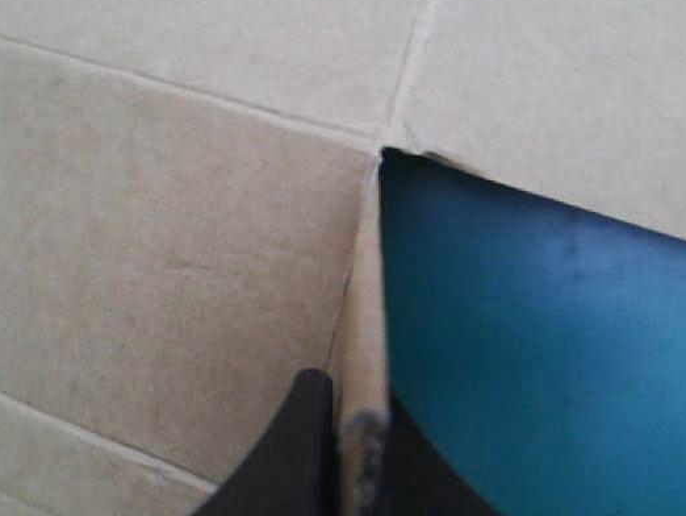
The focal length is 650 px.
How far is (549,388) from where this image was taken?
17.1 centimetres

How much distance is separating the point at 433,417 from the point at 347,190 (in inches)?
2.58

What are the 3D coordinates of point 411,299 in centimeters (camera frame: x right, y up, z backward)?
(1.9, -1.1, -17.5)

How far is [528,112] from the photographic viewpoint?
165 millimetres

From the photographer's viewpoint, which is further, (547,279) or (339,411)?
(547,279)

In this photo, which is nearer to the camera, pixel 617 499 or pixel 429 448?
pixel 429 448

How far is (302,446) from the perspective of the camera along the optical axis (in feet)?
0.29

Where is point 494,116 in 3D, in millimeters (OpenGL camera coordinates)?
(39, 36, -166)

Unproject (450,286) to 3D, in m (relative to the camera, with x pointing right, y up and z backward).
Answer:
(0.028, -0.007, -0.173)

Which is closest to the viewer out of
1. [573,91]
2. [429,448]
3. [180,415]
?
[429,448]

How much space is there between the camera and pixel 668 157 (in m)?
0.16

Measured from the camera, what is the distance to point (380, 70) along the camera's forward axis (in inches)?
6.73

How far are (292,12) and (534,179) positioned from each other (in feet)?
0.26

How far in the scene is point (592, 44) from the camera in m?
0.16

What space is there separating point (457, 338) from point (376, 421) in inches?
3.22

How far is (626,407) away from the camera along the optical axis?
16.7cm

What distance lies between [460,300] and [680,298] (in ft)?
0.17

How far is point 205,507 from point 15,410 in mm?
154

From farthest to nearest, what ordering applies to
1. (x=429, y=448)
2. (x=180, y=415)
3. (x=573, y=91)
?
(x=180, y=415)
(x=573, y=91)
(x=429, y=448)

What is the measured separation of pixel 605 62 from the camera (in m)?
0.16

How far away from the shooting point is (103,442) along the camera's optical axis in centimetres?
19.7

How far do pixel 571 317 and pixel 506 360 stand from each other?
20 millimetres

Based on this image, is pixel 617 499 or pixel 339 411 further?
pixel 617 499
